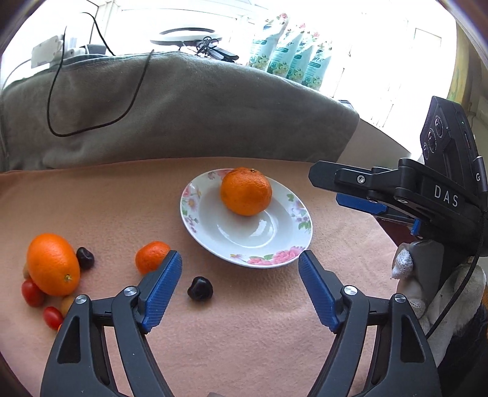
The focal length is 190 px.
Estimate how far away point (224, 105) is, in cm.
27.4
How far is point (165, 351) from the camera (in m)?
0.12
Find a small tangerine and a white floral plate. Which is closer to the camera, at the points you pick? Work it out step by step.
Small tangerine: at (150, 255), depth ≈ 15.8 cm
White floral plate: at (293, 244), depth ≈ 22.8 cm
Depths: 15.8 < 22.8
Closer: small tangerine
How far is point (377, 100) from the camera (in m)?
1.31
